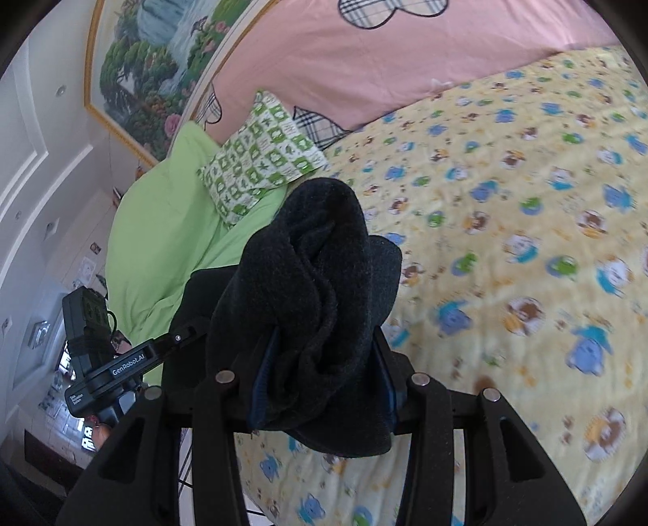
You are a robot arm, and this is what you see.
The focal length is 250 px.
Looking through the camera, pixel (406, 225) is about 30 centimeters away.
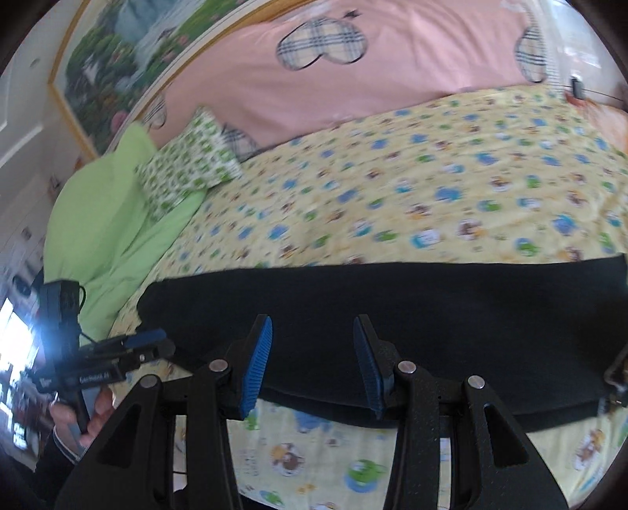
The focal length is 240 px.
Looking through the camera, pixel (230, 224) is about 50 centimeters away.
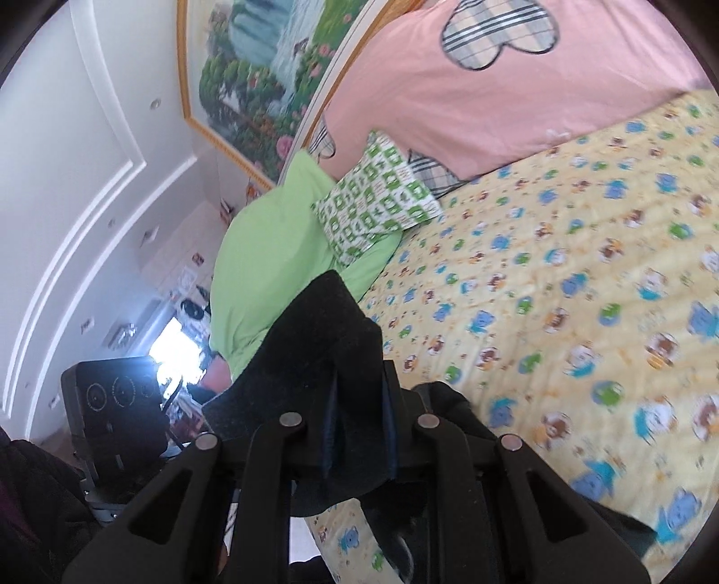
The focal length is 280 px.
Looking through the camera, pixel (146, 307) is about 355 centimeters away.
